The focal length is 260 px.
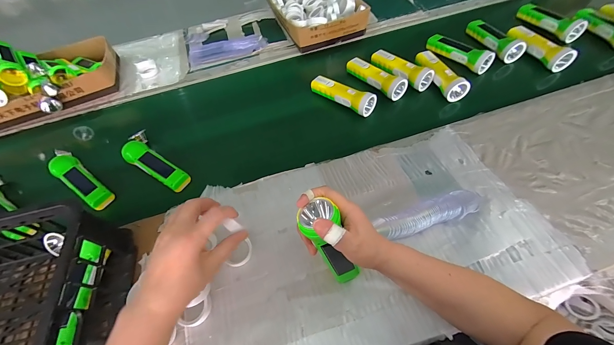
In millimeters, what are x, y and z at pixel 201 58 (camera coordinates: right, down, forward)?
(-283, -306, 694)

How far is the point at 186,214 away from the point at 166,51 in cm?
64.5

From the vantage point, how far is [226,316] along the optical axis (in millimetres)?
391

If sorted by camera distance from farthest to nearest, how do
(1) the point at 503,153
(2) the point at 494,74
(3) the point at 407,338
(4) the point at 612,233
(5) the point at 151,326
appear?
(2) the point at 494,74
(1) the point at 503,153
(4) the point at 612,233
(3) the point at 407,338
(5) the point at 151,326

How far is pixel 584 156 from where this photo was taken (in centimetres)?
47.2

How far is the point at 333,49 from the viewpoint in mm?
710

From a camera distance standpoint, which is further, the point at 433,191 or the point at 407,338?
the point at 433,191

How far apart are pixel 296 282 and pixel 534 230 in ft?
1.299

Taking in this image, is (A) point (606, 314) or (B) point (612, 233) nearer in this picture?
(B) point (612, 233)

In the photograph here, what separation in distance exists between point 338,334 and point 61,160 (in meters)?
0.631

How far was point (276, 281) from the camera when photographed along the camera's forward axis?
41.7cm

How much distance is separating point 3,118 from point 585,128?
1216mm

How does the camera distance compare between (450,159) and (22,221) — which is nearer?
(22,221)

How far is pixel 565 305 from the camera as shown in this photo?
555mm

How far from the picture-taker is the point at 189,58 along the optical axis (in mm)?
711

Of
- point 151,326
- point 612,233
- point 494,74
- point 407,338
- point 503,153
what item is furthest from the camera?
point 494,74

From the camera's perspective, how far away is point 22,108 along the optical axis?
0.587m

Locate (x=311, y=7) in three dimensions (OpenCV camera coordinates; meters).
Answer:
(0.013, -0.462, 0.725)

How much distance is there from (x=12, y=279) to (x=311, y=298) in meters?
0.504

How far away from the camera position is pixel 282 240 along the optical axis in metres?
0.451

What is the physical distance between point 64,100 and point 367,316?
791 millimetres

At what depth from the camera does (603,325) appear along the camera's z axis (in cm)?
51.7

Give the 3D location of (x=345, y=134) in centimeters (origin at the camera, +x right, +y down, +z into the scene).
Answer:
(9.1, -9.0, 61.6)
